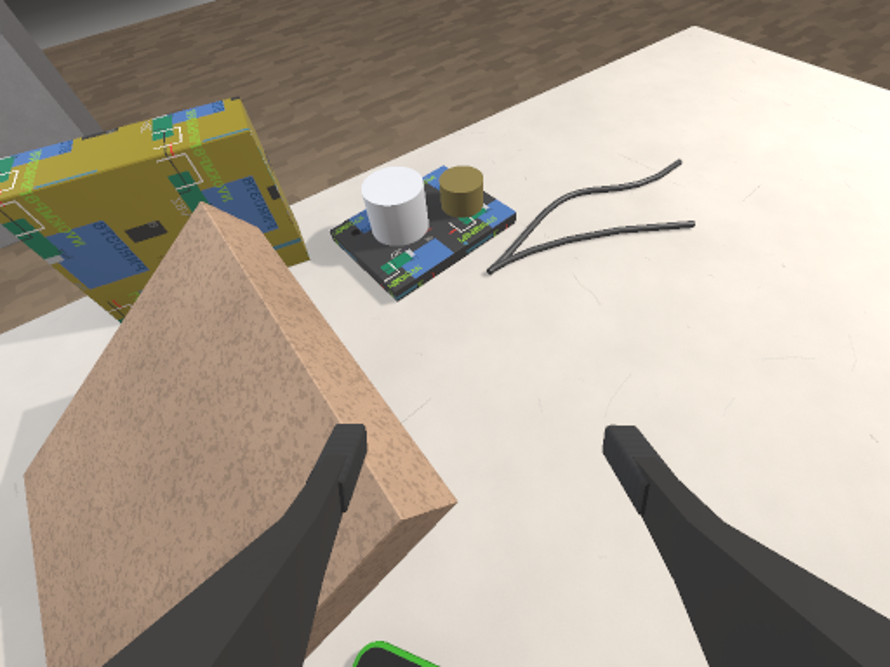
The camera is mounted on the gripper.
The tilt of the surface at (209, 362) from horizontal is 33°.
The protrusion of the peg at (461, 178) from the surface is 24 mm.
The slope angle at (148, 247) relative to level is 90°.
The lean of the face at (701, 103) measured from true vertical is 90°.
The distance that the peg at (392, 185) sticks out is 39 mm.
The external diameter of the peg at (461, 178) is 35 mm.
